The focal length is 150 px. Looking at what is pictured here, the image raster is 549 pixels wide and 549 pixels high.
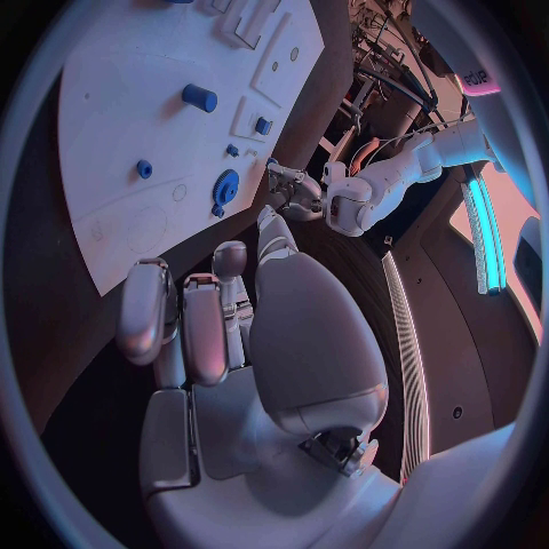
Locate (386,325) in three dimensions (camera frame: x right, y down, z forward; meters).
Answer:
(1.377, 0.483, 1.482)

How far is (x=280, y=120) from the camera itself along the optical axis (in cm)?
26.7

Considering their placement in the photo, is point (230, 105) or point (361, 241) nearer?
point (230, 105)

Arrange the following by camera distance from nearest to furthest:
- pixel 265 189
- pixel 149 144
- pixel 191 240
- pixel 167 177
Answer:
pixel 149 144 < pixel 167 177 < pixel 191 240 < pixel 265 189

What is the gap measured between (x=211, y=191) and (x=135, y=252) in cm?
14.7

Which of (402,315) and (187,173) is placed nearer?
(187,173)

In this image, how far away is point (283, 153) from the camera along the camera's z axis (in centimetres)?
39.1

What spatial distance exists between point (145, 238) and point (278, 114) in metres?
0.299

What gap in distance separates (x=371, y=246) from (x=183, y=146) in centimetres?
322.2

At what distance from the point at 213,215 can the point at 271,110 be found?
20.1cm

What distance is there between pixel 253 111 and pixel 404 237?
11.386 feet

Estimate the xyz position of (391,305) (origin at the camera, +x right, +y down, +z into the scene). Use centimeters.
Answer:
(171.9, 35.5, 175.4)

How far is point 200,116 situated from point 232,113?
0.203ft

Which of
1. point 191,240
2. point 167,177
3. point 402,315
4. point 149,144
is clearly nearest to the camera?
point 149,144

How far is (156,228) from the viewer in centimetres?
18.0

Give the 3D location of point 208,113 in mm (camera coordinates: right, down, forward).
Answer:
(-74, -156, 140)

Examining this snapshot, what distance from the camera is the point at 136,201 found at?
0.130 m

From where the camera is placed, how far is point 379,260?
244.2 centimetres

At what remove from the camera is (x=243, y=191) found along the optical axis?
34.4 cm

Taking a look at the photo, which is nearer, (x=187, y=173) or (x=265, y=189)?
(x=187, y=173)

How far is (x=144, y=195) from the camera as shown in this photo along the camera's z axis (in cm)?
13.6

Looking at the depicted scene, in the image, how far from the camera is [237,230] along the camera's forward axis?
46.2 cm

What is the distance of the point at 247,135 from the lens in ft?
0.716
